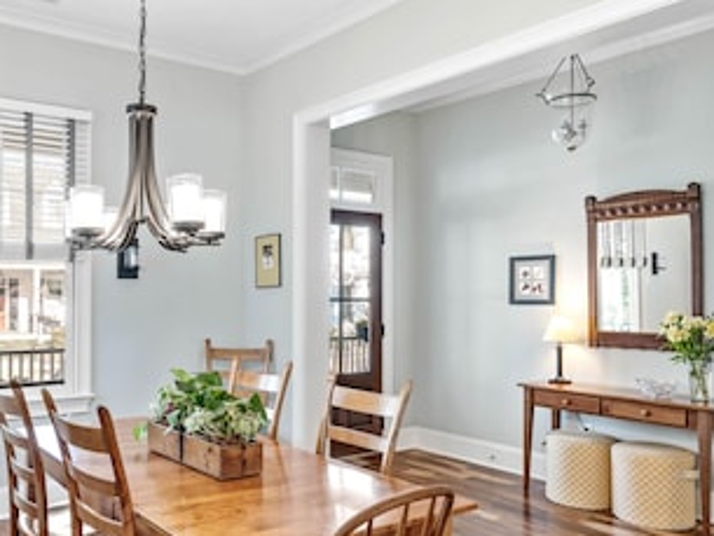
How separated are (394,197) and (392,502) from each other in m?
5.02

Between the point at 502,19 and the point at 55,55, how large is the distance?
2.70 m

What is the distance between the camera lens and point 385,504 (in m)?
1.66

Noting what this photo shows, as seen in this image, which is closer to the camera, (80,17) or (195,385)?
(195,385)

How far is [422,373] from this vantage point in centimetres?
660

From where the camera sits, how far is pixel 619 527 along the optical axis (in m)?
4.53

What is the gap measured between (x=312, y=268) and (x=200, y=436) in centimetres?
240

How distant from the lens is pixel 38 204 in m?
4.24

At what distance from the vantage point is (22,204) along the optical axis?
4.17m

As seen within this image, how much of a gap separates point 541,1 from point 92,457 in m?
2.78

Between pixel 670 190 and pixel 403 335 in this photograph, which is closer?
pixel 670 190

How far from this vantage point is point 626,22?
3.20m

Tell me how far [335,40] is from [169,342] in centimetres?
227

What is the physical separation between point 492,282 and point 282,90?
2355 millimetres

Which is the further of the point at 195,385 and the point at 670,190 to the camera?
the point at 670,190

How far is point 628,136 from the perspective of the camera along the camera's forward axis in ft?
17.3

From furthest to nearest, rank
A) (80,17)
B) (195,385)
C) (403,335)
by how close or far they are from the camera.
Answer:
(403,335) → (80,17) → (195,385)

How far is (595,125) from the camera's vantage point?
5.43 meters

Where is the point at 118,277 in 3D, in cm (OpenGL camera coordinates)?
(-159, -6, -455)

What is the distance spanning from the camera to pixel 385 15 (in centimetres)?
423

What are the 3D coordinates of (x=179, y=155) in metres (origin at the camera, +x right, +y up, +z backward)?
(-1.27, 0.79, -4.92)

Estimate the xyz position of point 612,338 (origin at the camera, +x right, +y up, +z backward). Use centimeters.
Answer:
(171, -49, -526)

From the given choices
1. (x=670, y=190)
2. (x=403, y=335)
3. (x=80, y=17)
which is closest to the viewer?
(x=80, y=17)
